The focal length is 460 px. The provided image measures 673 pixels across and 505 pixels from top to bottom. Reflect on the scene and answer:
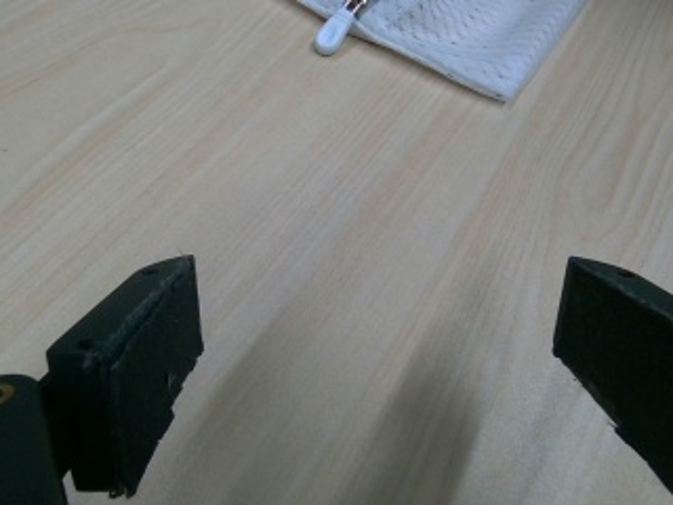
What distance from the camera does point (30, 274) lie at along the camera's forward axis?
0.414 ft

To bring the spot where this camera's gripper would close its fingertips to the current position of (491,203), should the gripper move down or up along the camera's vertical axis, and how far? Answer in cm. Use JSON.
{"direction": "up", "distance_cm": 2.4}

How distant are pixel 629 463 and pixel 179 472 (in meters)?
0.112

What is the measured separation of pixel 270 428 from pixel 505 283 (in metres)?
0.080

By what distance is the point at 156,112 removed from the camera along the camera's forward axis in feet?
0.520

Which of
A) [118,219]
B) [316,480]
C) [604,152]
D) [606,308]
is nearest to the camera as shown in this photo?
[606,308]

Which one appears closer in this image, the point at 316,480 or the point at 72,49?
the point at 316,480

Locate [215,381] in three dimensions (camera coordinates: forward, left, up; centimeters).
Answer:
(11.7, 3.1, -3.3)

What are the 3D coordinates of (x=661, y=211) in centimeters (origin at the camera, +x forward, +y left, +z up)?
(15.8, -11.4, 1.4)

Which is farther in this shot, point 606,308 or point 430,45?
point 430,45

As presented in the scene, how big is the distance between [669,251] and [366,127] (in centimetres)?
11.0

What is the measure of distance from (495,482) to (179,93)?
0.157 metres

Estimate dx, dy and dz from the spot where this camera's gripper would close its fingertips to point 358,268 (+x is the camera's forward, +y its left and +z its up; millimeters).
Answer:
(23, 4, 3)

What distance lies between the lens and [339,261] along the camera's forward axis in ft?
0.448

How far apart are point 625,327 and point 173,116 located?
0.479ft

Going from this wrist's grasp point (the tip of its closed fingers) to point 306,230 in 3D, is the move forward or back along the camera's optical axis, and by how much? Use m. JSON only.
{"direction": "forward", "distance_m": 0.027}

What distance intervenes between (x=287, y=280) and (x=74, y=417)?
0.074 metres

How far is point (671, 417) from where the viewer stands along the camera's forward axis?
0.068 m

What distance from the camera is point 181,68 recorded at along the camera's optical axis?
17.0 cm

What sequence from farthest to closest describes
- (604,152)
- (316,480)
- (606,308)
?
(604,152), (316,480), (606,308)

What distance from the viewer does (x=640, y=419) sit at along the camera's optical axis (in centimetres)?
7.3

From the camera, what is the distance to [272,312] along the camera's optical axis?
12.7cm

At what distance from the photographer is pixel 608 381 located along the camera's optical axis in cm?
8.1

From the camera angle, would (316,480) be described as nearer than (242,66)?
Yes

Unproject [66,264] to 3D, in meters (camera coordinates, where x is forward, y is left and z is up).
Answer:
(0.129, 0.076, -0.003)

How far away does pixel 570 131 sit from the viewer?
0.566 feet

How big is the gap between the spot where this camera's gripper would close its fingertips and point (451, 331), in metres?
0.031
